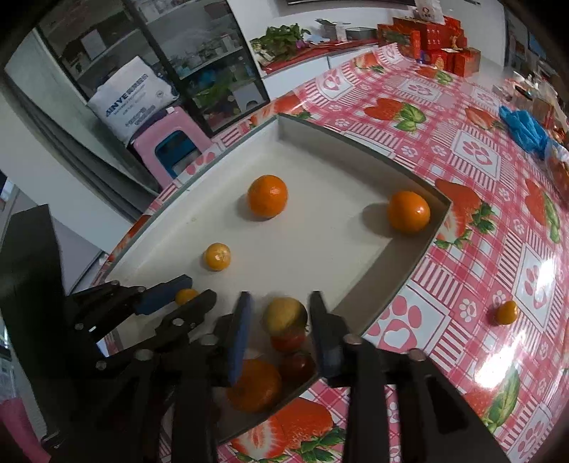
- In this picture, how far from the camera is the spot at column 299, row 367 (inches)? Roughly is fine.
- That's 5 in.
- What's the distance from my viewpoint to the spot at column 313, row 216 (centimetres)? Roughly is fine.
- 19 cm from the camera.
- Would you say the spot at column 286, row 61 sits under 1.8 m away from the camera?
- Yes.
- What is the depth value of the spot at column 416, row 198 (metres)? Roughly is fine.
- Its depth is about 0.14 m.
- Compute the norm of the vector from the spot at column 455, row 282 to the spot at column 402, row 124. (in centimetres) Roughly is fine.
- My estimate is 21 cm.
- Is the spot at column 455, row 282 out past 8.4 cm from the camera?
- Yes.
